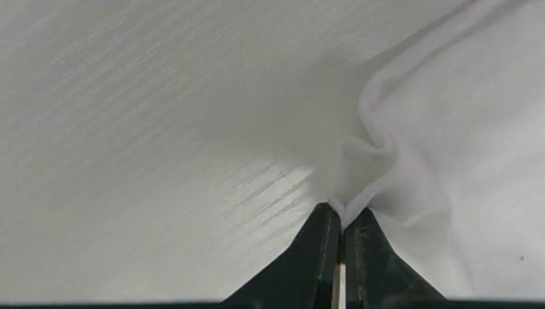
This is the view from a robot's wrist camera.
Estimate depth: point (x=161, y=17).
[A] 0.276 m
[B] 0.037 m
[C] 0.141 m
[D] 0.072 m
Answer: C
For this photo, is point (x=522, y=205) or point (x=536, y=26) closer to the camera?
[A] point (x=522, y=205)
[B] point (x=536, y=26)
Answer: B
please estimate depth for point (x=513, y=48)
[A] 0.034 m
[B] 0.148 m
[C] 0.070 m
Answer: B
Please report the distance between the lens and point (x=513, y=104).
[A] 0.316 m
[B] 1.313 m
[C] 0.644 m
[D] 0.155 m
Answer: D
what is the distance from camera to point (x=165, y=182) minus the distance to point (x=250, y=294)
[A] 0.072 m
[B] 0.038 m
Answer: A
